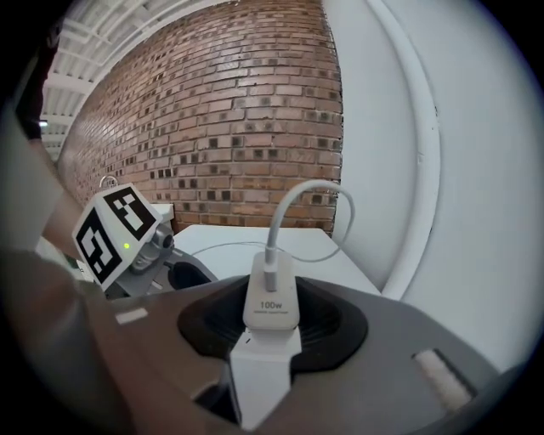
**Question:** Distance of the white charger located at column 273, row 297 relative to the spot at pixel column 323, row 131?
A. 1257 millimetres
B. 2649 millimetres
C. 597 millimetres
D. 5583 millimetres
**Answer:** C

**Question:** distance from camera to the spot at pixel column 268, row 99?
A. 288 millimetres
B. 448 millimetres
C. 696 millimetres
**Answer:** B

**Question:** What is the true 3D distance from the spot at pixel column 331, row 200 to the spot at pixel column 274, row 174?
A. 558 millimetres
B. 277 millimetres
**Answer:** B

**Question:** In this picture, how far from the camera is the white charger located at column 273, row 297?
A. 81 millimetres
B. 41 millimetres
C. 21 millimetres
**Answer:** A

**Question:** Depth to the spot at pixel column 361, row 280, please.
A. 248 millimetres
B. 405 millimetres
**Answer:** A

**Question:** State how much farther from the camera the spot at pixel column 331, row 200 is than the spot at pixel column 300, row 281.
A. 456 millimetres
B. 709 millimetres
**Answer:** A

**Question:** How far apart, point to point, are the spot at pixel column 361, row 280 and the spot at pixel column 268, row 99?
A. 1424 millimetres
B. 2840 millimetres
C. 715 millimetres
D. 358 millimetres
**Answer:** C

